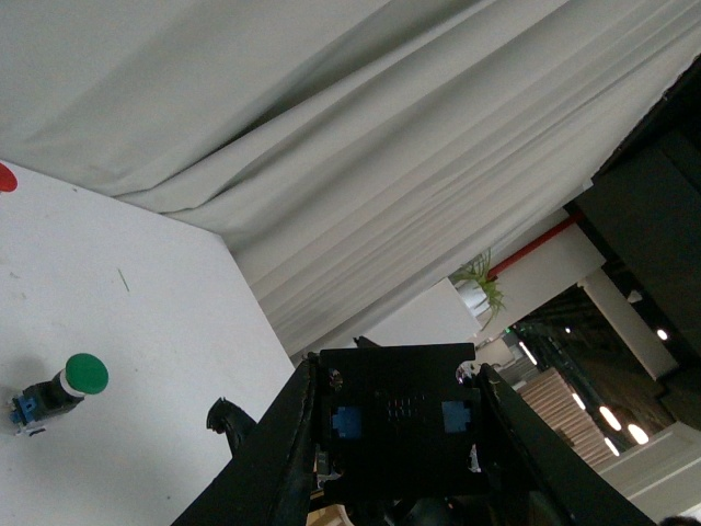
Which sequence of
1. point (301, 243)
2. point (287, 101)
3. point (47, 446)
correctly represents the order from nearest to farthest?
1. point (47, 446)
2. point (287, 101)
3. point (301, 243)

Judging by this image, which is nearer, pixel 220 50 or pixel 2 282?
pixel 2 282

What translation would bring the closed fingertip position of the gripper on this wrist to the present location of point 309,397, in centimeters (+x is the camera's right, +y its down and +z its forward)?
(-1.7, 0.3, -1.8)

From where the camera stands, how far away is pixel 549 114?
3.877 feet

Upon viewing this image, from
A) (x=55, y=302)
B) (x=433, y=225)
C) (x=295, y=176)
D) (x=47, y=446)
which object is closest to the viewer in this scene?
(x=47, y=446)

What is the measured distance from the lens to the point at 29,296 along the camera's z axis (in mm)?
449

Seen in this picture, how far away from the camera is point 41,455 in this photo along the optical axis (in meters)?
0.364

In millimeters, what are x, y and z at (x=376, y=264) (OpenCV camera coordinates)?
(87, -16, 1533)

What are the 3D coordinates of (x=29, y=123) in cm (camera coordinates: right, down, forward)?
(-35.8, -16.2, 48.0)

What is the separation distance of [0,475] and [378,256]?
1.217 m

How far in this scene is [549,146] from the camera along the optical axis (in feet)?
4.858

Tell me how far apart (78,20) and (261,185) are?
448mm

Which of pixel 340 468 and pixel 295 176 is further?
pixel 295 176

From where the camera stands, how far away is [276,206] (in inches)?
37.89

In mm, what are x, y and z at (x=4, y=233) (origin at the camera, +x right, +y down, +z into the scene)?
(-373, -38, 465)

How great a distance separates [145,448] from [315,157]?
56.8 cm

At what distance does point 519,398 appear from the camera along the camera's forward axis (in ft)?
0.280

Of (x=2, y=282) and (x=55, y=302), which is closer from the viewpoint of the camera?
(x=2, y=282)

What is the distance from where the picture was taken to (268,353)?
34.55 inches

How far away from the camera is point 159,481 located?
17.96 inches

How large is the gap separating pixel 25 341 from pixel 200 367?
260mm

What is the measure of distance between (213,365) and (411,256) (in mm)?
1164

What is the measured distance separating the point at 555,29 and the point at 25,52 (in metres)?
0.866

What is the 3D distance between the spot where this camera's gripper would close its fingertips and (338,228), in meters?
1.028

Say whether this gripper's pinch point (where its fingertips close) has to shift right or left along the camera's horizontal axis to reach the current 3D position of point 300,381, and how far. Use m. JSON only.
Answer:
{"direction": "left", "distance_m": 0.019}

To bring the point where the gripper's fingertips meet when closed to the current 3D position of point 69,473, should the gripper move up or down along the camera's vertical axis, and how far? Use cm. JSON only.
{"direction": "down", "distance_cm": 15.7}

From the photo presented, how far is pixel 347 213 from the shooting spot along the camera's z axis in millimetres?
1002
